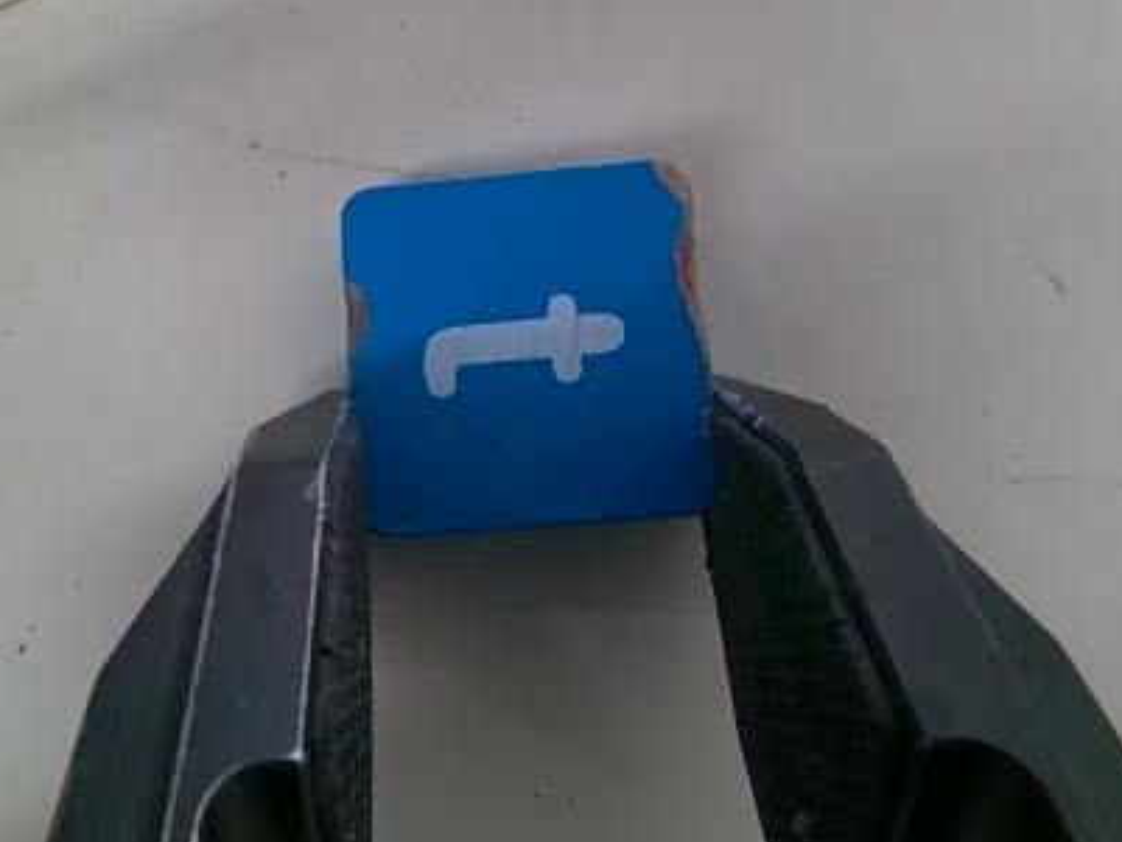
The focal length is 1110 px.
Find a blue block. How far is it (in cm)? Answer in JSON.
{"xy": [530, 348], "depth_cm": 9.3}
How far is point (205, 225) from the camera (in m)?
0.11
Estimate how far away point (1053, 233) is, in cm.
11.0
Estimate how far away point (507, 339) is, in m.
0.09
